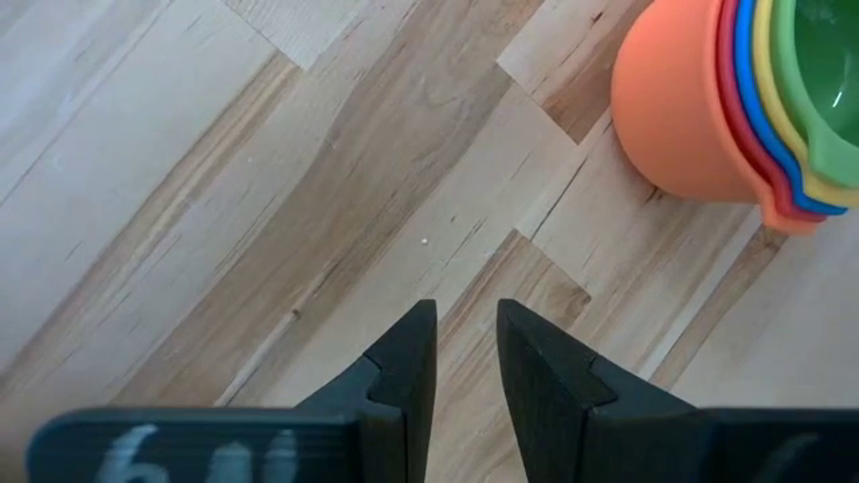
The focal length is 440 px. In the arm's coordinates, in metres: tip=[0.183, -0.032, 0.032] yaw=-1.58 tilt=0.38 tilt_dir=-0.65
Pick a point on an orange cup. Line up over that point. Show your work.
Orange cup: at (678, 142)
Going straight down, the gripper lands at: (431, 292)
Gap right in the image ~ 0.070 m
Gap up in the image ~ 0.050 m
Image right, in the arm's axes = (cos(yaw), sin(yaw)) = (cos(-1.58), sin(-1.58)) = (-0.009, -1.000)
Image up, in the arm's axes = (-sin(yaw), cos(yaw)) = (1.000, -0.009)
Move = gap right * image right + gap up * image up = 0.070 * (-0.009, -1.000) + 0.050 * (1.000, -0.009) = (0.049, -0.070) m
Target = tip + move = (0.183, -0.032) + (0.049, -0.070) = (0.232, -0.102) m
Length of the move = sqrt(0.049**2 + (-0.070)**2) = 0.085 m
Lined up to begin with (within 0.02 m)? 0.085 >= 0.02, so no
